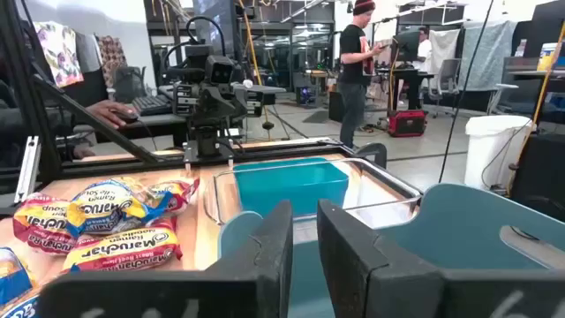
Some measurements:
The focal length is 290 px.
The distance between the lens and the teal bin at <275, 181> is 485 millimeters.
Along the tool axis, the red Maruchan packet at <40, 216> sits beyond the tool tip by 226 millimeters.
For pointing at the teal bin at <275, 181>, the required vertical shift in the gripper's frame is down.
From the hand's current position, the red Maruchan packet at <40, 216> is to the left.
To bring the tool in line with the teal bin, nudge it left.
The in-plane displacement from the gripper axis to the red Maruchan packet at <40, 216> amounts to 328 millimeters to the left and 144 millimeters down.
